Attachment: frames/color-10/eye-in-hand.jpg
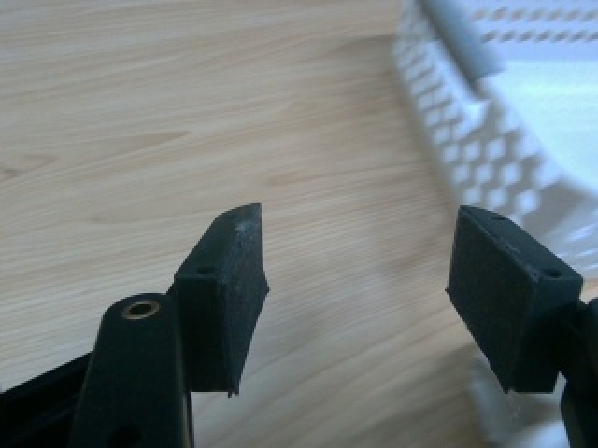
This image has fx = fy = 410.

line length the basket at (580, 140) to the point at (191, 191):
24.9 cm
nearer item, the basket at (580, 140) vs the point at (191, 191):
the point at (191, 191)
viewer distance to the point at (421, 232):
20.9 cm
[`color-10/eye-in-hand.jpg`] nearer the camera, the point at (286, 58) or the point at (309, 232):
the point at (309, 232)
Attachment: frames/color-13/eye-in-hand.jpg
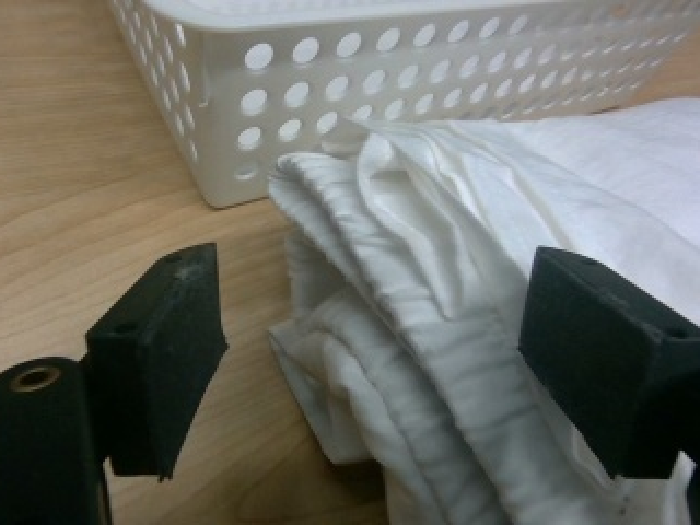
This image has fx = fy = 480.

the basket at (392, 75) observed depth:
16.6 cm
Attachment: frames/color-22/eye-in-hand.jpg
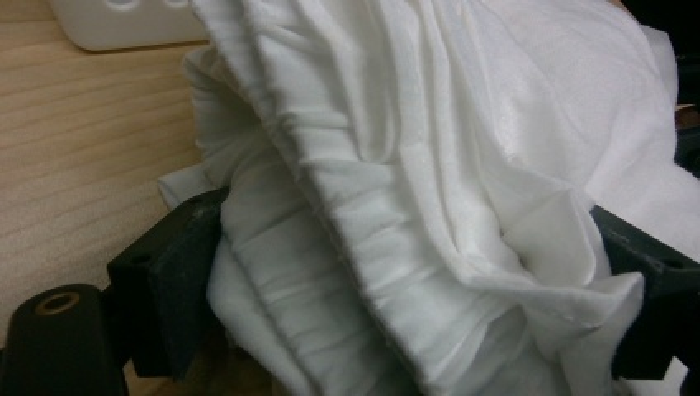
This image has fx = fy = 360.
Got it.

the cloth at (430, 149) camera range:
6.3 cm
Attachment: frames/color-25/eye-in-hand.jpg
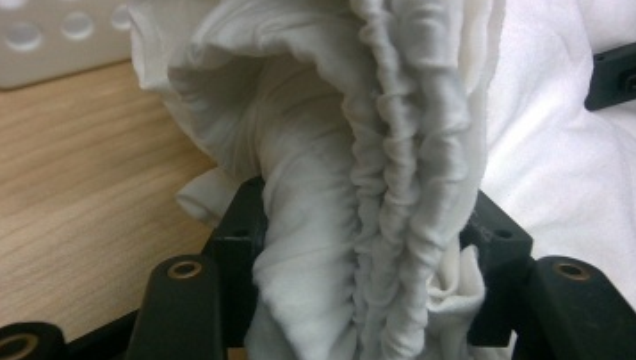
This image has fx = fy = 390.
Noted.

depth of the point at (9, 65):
11.8 cm
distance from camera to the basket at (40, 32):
11.5 cm
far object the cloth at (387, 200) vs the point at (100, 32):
the point at (100, 32)
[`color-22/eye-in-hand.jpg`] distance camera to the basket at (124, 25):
10.4 cm
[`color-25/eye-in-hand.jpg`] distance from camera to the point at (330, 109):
8.4 cm
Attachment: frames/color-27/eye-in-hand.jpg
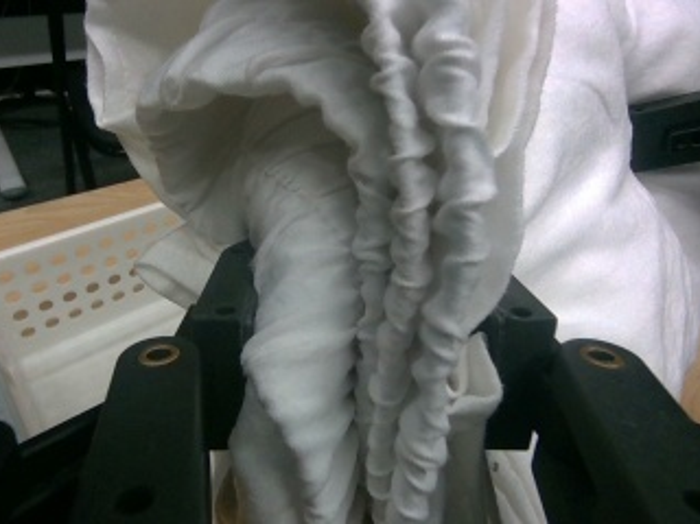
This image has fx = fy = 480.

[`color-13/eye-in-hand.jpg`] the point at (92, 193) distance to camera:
17.4 cm
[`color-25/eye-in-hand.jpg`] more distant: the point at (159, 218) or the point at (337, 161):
the point at (159, 218)
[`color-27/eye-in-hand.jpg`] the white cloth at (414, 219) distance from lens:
6.2 cm
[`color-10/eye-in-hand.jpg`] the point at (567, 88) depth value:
28.9 cm
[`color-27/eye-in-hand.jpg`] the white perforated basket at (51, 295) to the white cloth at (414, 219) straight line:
29.5 cm
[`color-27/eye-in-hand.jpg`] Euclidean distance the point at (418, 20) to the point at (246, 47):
2.9 cm
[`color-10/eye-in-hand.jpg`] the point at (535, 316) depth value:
7.3 cm
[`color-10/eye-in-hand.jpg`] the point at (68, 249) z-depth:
19.4 cm
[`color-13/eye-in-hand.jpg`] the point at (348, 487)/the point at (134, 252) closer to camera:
the point at (348, 487)
